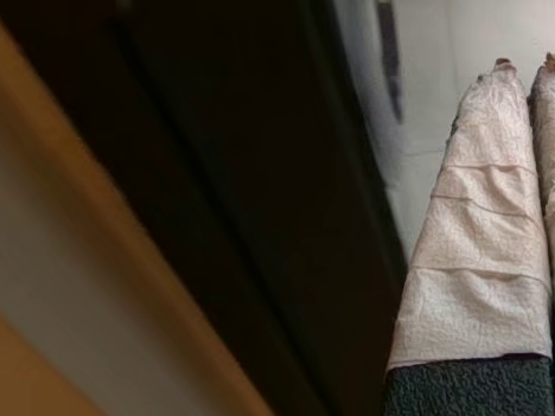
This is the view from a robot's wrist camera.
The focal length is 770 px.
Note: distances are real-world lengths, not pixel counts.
Between the spot at column 184, row 7 and the spot at column 370, row 248, the distance is 6.3 in.
The depth of the spot at column 370, row 248 minus the depth of the spot at column 221, row 113 comes out to 2.9 in.
From the spot at column 335, row 309 to the spot at column 229, row 402 it is 3.0 in.
Depth comparison of the spot at column 32, row 181 and the spot at column 229, row 402: the farther is the spot at column 229, row 402.
Measured from the camera, the farther of the spot at column 148, row 222 and the spot at column 335, row 309 is the spot at column 335, row 309.
The spot at column 148, row 222 and the spot at column 32, row 181 are 2.8 in apart.
Seen from the camera, the spot at column 184, row 7 lies at a depth of 10.7 in.
